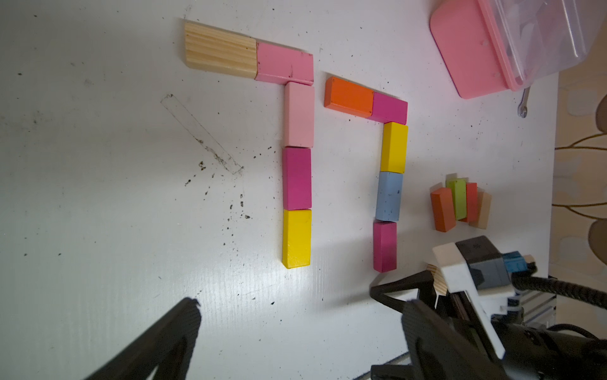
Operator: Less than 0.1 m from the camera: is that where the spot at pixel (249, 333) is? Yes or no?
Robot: no
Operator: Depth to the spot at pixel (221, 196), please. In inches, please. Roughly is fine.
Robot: Approximately 8 in.
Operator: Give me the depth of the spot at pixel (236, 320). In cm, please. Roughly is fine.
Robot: Its depth is about 22 cm.
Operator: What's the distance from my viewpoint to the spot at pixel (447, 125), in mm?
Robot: Roughly 342 mm.
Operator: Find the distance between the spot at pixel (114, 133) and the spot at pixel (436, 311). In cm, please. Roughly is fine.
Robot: Looks like 39 cm.
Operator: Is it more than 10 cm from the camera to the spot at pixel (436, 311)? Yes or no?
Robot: yes
